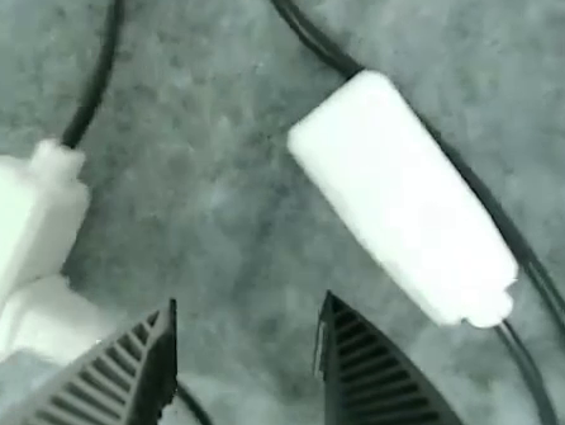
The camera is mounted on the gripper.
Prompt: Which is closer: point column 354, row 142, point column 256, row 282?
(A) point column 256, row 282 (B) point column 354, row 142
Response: (B)

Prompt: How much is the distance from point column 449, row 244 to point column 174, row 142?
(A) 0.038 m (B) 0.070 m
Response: (B)

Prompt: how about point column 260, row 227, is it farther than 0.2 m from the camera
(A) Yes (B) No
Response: (B)

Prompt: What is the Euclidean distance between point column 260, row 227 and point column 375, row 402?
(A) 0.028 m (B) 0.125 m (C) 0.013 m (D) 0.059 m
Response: (D)

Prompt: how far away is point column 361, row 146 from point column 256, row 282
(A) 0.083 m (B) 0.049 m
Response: (B)

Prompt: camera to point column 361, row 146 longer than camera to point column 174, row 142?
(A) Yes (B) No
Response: (B)

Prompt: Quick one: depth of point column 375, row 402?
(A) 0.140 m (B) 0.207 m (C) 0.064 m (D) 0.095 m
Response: (D)

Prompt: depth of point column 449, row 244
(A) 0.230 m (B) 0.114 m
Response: (B)

